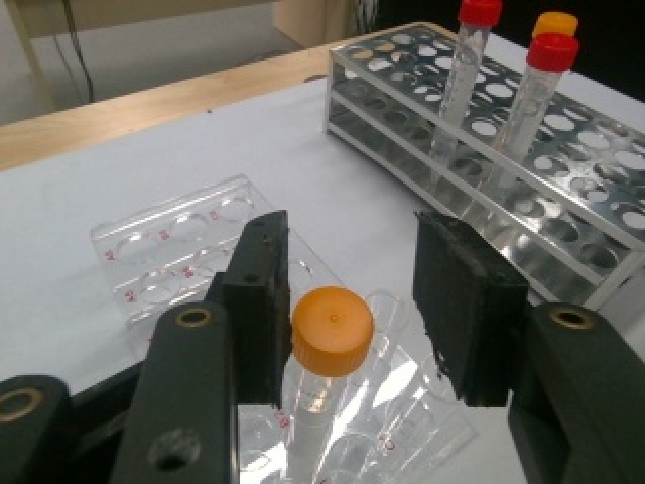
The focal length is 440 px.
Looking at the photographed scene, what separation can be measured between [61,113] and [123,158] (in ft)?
0.433

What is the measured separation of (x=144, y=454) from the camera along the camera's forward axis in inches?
1.90

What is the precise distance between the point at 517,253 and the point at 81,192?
297 mm

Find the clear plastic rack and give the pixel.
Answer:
[172,243]

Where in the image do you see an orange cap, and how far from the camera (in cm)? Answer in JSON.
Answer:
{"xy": [331, 327], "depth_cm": 10.7}

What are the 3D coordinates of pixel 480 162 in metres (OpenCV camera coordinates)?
(0.101, -0.051, 0.283)

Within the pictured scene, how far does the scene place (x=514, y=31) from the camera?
1118 millimetres

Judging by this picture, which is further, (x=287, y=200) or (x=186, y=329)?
(x=287, y=200)

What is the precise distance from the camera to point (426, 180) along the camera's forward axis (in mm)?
316

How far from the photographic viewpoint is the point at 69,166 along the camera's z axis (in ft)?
1.065

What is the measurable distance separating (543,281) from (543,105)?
0.102m

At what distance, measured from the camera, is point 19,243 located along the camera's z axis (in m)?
0.270

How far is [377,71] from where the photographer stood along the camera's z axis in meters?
0.313

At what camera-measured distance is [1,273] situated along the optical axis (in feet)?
0.830

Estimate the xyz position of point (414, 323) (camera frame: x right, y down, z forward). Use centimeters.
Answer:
(5.3, 4.7, 25.4)

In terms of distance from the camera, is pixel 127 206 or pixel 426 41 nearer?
pixel 127 206

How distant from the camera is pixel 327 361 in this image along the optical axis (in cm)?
10.5

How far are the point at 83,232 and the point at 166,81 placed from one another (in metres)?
1.771

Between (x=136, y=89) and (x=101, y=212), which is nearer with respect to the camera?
(x=101, y=212)
